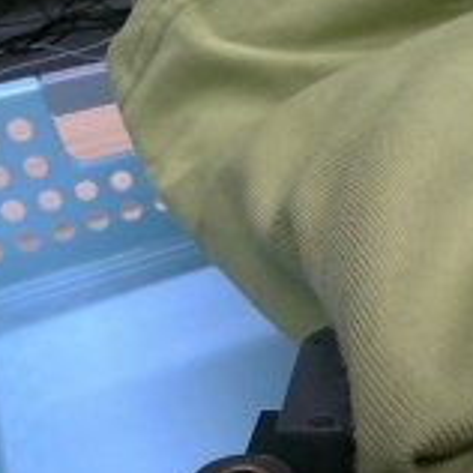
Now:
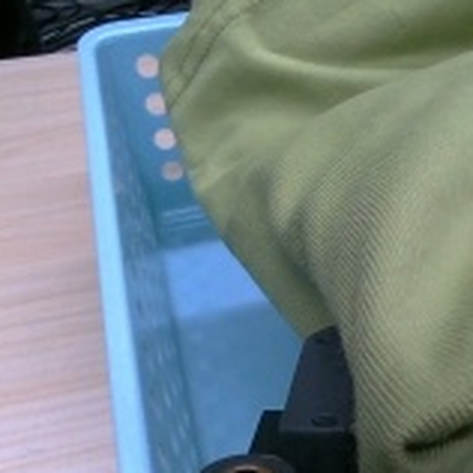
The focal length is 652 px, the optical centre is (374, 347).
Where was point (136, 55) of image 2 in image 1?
out of view
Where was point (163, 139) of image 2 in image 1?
out of view
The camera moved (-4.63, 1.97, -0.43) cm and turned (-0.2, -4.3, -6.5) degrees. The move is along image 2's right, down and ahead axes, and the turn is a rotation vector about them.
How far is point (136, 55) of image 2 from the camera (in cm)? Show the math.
In image 1: out of view, so can't triangulate
Depth by eye ≈ 25.4 cm
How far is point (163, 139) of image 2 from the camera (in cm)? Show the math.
In image 1: out of view, so can't triangulate
Depth by eye ≈ 28.0 cm
